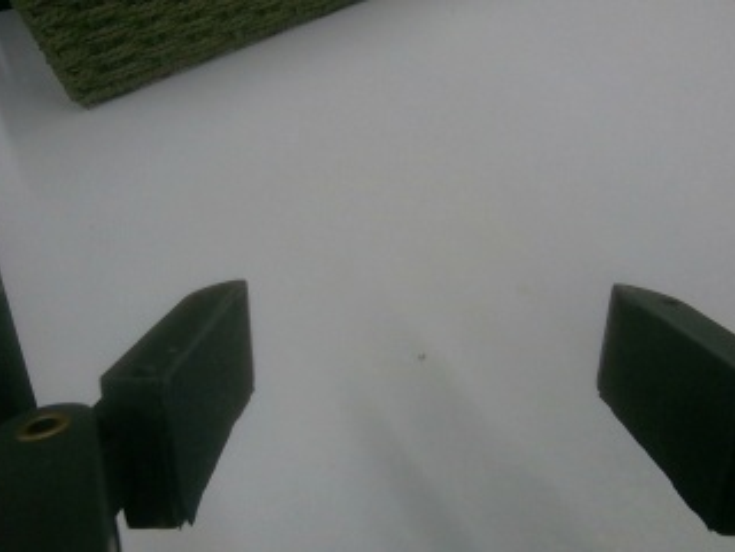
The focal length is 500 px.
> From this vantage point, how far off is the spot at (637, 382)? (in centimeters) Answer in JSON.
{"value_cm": 8.8}
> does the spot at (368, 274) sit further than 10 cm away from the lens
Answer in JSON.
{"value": true}
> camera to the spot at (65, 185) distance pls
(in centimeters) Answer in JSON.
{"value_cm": 28.4}
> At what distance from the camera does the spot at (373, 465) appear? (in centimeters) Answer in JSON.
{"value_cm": 17.8}
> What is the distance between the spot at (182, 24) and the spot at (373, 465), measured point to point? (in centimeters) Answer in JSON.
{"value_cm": 30.0}
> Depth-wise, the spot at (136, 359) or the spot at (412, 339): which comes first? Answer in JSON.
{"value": "spot at (136, 359)"}
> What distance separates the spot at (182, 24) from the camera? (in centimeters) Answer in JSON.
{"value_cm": 32.5}
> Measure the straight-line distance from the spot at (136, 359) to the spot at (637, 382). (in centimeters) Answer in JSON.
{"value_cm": 8.3}
